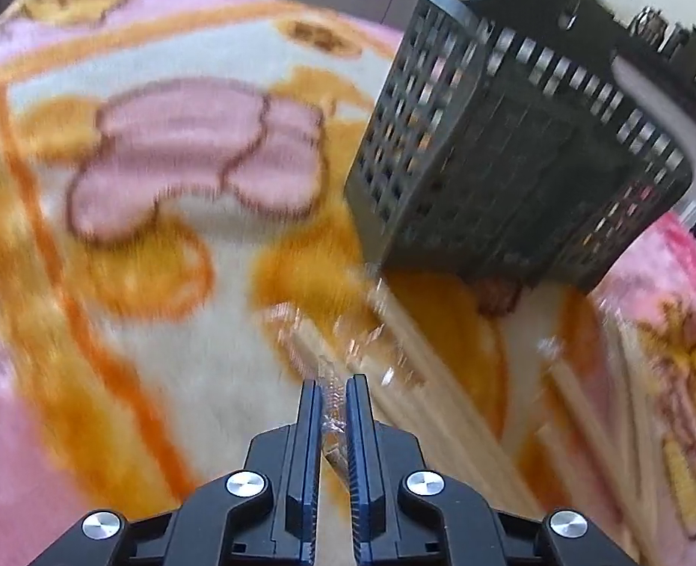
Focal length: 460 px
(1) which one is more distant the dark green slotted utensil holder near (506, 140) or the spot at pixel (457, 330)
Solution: The spot at pixel (457, 330)
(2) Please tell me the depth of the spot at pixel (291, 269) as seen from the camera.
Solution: ~20.2 centimetres
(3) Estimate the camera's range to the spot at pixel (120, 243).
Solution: ~17.6 centimetres
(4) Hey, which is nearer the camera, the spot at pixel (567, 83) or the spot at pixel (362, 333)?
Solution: The spot at pixel (362, 333)
